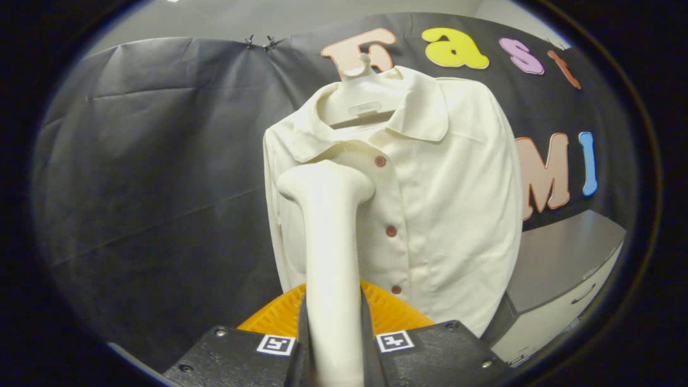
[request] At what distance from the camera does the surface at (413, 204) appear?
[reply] 24.3 cm.
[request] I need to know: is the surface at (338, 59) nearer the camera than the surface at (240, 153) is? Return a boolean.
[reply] False
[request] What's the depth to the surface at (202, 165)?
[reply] 41.6 cm.
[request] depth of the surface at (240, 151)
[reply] 49.8 cm.
